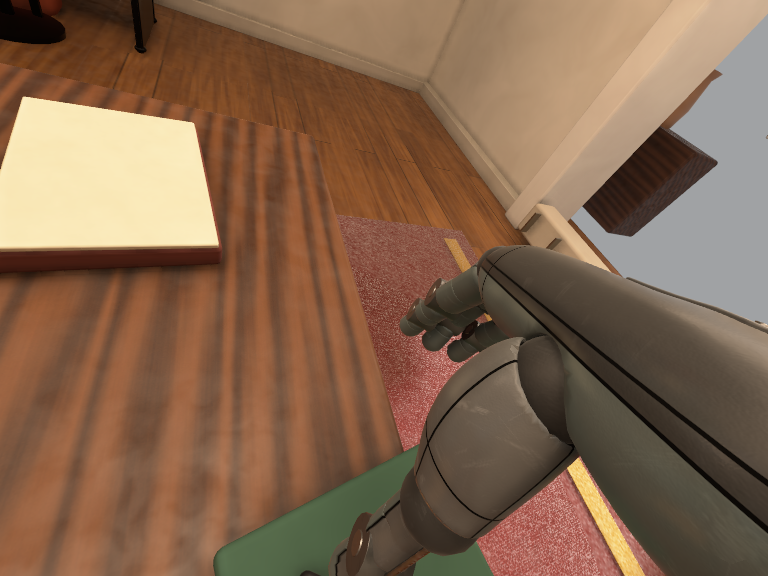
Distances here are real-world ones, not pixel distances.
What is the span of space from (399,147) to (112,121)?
1.734m

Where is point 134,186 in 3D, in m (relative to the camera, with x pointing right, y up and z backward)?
(-0.325, 0.132, -0.439)

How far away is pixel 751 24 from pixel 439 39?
6.442 ft

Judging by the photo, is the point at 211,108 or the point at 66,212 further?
the point at 211,108

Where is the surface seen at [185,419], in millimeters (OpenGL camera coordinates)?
(-194, -129, -330)

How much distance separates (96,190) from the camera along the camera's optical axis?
0.412 metres

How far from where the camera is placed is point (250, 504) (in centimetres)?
30.6

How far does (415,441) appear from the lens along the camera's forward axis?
34.10 inches

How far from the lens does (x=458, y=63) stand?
257.3 centimetres

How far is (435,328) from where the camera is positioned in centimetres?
23.5

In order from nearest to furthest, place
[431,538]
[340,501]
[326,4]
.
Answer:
[431,538]
[340,501]
[326,4]

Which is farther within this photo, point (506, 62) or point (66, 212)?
point (506, 62)

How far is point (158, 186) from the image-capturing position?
0.454 meters

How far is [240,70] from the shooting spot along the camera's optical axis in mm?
1913

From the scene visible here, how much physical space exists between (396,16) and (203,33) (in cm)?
135.3

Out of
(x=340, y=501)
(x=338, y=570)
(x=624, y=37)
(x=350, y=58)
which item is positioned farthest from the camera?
(x=350, y=58)

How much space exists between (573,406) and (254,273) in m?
0.463

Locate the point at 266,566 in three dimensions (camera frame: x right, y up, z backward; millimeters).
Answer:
(-92, -217, -262)

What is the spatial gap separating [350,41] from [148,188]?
271.4cm

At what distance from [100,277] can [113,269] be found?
0.65 inches

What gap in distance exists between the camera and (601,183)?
178.5 cm

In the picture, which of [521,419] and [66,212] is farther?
[66,212]

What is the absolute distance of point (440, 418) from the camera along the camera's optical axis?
9.3 cm
